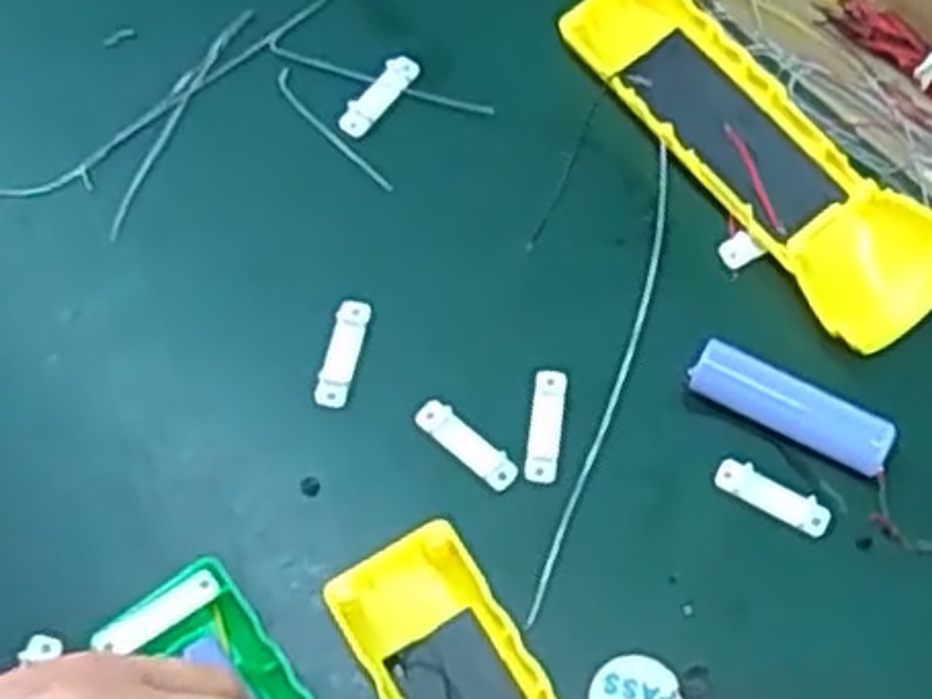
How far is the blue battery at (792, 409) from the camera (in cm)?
43.0
